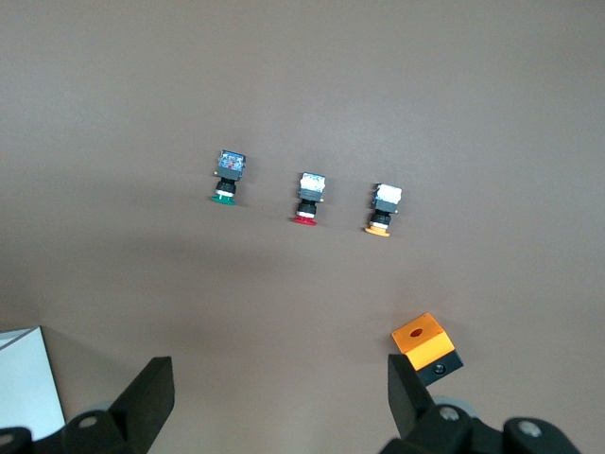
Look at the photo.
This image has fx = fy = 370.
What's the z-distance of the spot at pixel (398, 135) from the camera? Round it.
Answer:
Relative to the camera, the spot at pixel (398, 135) sits at a depth of 22 inches.
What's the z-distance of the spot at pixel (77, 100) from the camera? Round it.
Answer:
Relative to the camera, the spot at pixel (77, 100) sits at a depth of 22 inches.
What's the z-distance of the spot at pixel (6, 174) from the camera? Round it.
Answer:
Relative to the camera, the spot at pixel (6, 174) sits at a depth of 22 inches.
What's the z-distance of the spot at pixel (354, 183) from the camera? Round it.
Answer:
Relative to the camera, the spot at pixel (354, 183) sits at a depth of 23 inches.
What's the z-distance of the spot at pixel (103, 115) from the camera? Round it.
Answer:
Relative to the camera, the spot at pixel (103, 115) sits at a depth of 22 inches.
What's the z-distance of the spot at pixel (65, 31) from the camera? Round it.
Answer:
Relative to the camera, the spot at pixel (65, 31) sits at a depth of 21 inches.
